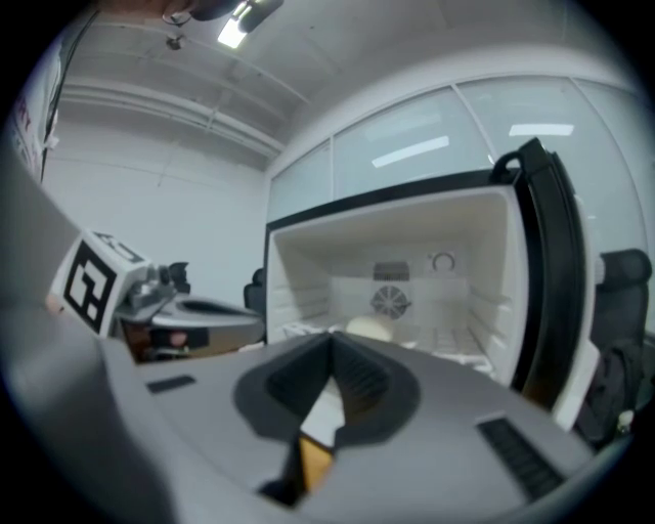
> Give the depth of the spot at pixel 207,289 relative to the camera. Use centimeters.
around 134.6 centimeters
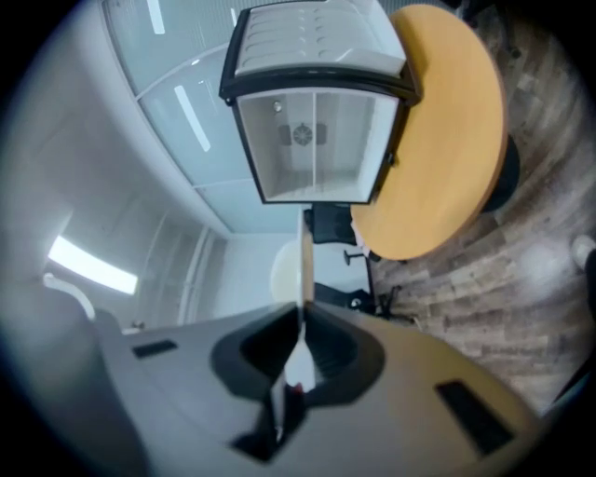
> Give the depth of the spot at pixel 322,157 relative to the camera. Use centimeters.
around 56.7 centimeters
